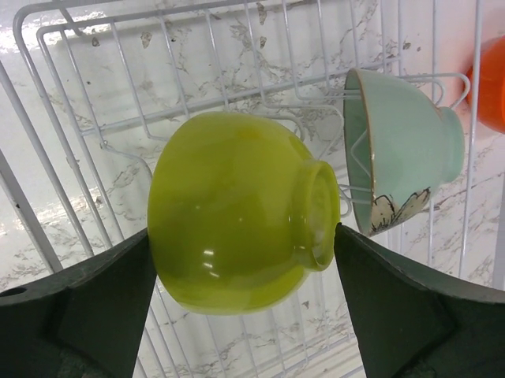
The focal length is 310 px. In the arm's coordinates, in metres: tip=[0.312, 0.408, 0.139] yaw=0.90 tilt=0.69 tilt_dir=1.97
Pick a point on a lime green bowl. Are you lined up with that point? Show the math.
Lime green bowl: at (237, 213)
Where the gripper would land if it went straight down: (247, 232)
Offset right in the image ≈ -0.013 m
Offset up in the image ≈ 0.019 m
Image right, in the arm's axes = (cos(yaw), sin(yaw)) = (cos(0.90), sin(0.90)) = (0.622, 0.783)
Image up, in the arm's axes = (-sin(yaw), cos(yaw)) = (-0.783, 0.622)
Move = offset right × image right + offset up × image up = -0.013 × (0.622, 0.783) + 0.019 × (-0.783, 0.622) = (-0.023, 0.002) m
New position = tip + move = (0.312, 0.408) + (-0.023, 0.002) = (0.289, 0.410) m
Length of the move = √((-0.023)² + 0.002²) = 0.023 m
Lined up (within 0.02 m)? 0.023 ≥ 0.02, so no
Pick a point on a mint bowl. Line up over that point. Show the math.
Mint bowl: at (402, 157)
Where the gripper would land if it went straight down: (247, 232)
Offset right in the image ≈ 0.096 m
Offset up in the image ≈ 0.030 m
Image right, in the arm's axes = (cos(yaw), sin(yaw)) = (cos(0.90), sin(0.90)) = (0.622, 0.783)
Image up, in the arm's axes = (-sin(yaw), cos(yaw)) = (-0.783, 0.622)
Move = offset right × image right + offset up × image up = 0.096 × (0.622, 0.783) + 0.030 × (-0.783, 0.622) = (0.036, 0.094) m
New position = tip + move = (0.312, 0.408) + (0.036, 0.094) = (0.348, 0.502) m
Length of the move = √(0.036² + 0.094²) = 0.101 m
Already lined up (within 0.02 m)? 0.101 ≥ 0.02, so no
